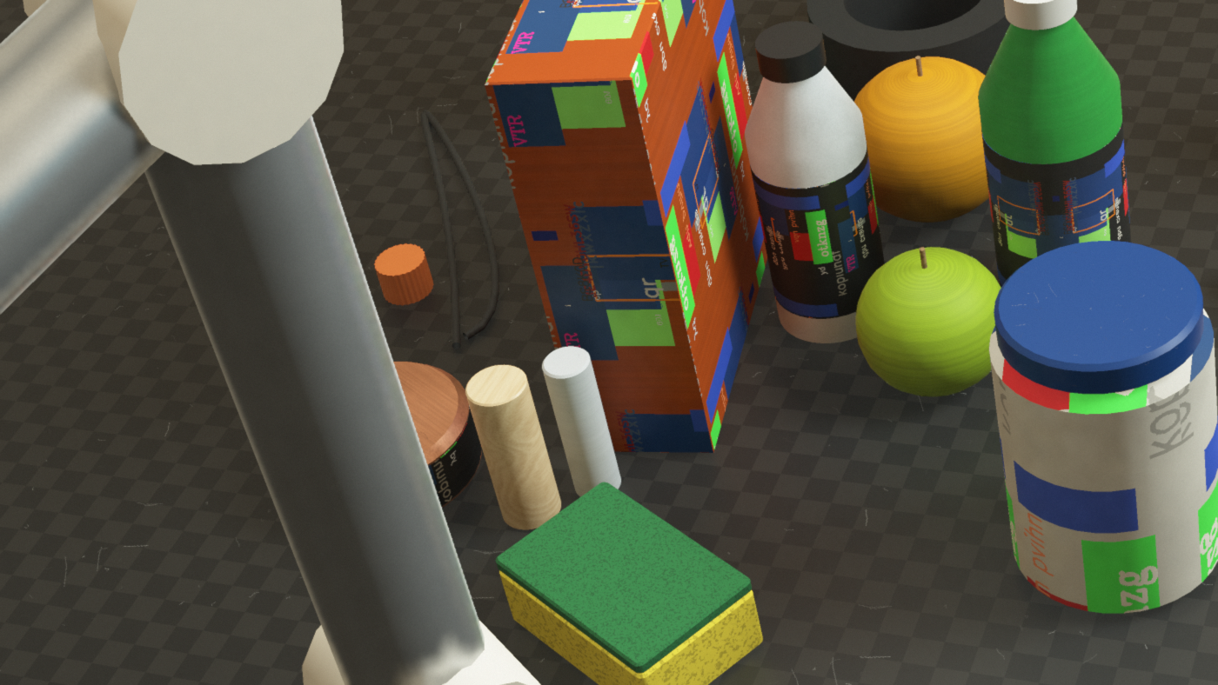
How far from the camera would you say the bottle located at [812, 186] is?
1082 millimeters.
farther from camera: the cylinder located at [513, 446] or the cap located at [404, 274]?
The cap.
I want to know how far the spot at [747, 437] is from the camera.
1098 millimeters.
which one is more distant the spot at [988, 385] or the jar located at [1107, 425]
The spot at [988, 385].
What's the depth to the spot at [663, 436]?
1094 millimeters.
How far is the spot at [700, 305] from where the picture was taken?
1072 millimeters.
